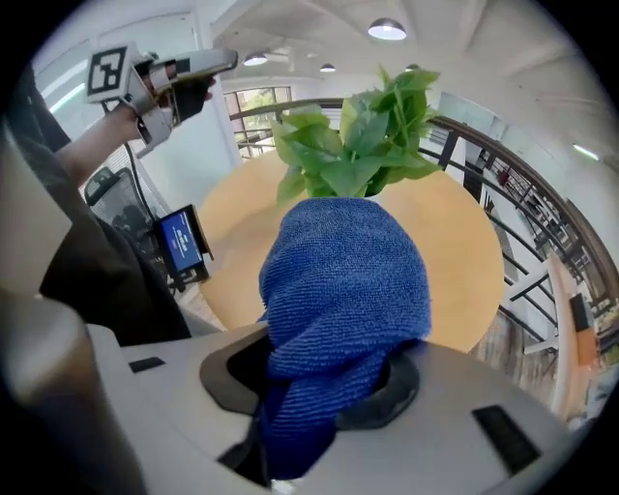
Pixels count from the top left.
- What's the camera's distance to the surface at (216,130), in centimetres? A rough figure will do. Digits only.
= 121
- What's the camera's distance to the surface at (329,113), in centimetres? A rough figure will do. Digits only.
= 503
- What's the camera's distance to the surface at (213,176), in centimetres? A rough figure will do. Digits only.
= 149
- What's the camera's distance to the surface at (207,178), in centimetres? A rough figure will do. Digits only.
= 145
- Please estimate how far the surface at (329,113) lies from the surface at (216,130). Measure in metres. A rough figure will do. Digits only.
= 6.20
